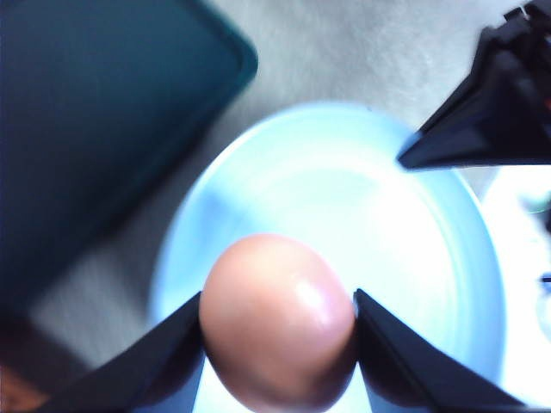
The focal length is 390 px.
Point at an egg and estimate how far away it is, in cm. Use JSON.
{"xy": [277, 318], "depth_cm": 9.0}
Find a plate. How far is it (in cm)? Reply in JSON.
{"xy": [388, 215], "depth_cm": 23.2}
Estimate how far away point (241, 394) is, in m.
0.093
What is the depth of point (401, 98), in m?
0.351
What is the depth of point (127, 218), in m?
0.263
